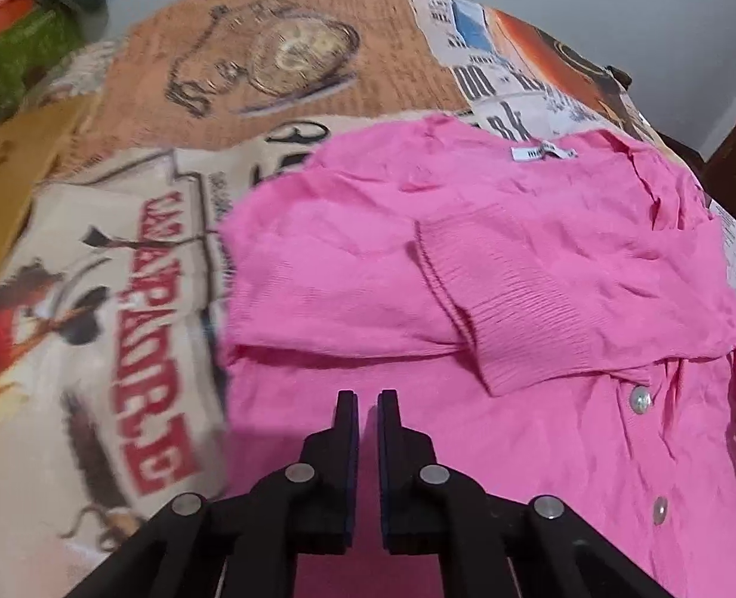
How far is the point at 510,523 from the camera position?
6.3cm

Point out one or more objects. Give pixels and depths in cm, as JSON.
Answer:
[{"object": "printed tablecloth", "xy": [70, 296], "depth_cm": 17.6}, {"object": "ribbed cuff", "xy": [519, 313], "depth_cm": 13.8}, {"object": "pink buttoned cardigan", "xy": [489, 296], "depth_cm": 14.0}]

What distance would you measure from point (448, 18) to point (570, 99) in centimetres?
25.9

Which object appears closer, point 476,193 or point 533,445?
point 533,445

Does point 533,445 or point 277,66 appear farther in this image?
point 277,66

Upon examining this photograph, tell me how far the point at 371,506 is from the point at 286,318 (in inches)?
2.92

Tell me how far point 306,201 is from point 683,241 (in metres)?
0.257

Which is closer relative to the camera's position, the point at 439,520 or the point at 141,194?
the point at 439,520

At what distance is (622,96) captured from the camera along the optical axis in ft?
1.359

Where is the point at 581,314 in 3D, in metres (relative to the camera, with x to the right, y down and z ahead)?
(0.092, 0.006, 0.140)

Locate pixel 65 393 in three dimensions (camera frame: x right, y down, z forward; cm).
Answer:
(-15.3, 4.6, 13.5)

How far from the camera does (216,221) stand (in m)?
0.236

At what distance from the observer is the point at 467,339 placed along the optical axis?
0.139 metres

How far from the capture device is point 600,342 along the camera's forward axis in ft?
0.457

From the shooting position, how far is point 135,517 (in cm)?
11.3

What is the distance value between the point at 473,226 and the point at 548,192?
8.1cm

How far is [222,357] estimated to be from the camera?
12.9 centimetres

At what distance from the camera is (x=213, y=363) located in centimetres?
14.4
